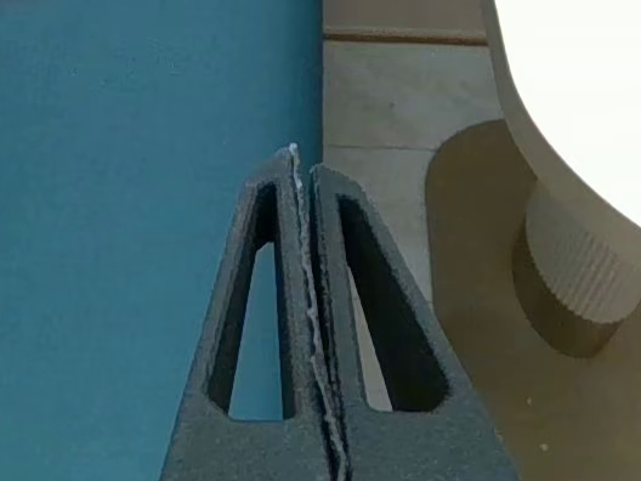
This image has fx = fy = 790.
The camera is separated from point (101, 208) by 0.74 meters.
From the lens, point (474, 106) is about 1.66 meters away.
The distance separating point (474, 106) and point (436, 78) is roughly 0.11 meters.
